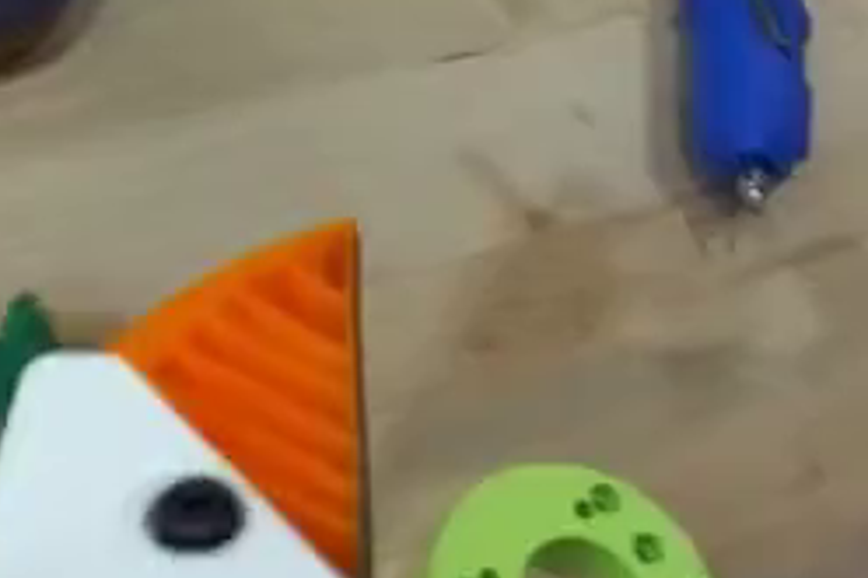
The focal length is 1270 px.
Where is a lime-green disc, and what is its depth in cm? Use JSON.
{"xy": [561, 520], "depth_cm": 38.5}
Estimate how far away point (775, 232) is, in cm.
50.6
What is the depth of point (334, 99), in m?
0.50
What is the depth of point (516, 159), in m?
0.50
